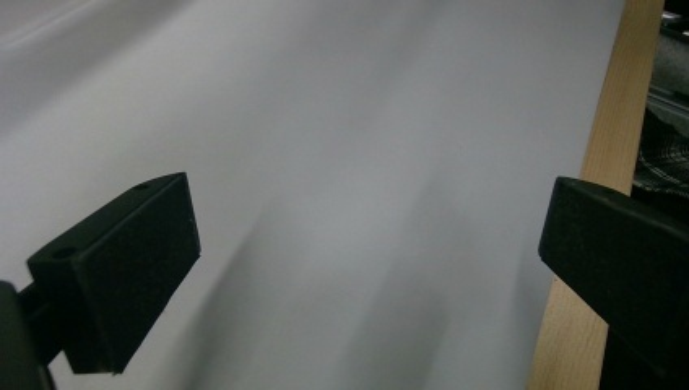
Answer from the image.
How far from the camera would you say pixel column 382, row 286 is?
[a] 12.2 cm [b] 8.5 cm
[a] 12.2 cm
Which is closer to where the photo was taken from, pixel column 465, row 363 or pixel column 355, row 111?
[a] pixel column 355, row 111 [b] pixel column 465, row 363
[b] pixel column 465, row 363
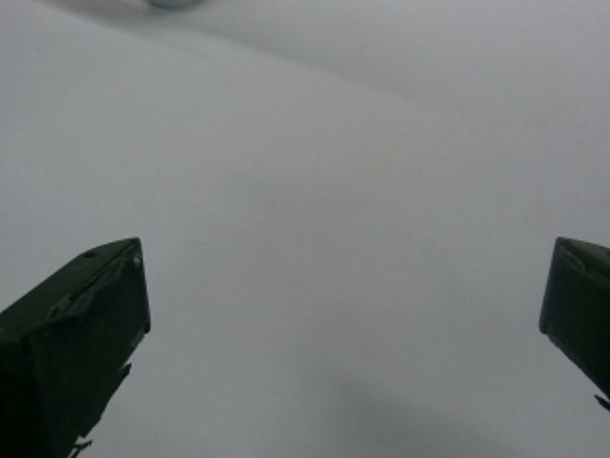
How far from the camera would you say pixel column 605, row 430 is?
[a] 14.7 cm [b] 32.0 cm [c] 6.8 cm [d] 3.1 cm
[a] 14.7 cm
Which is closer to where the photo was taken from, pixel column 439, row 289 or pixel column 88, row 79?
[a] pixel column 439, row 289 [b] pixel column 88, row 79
[a] pixel column 439, row 289
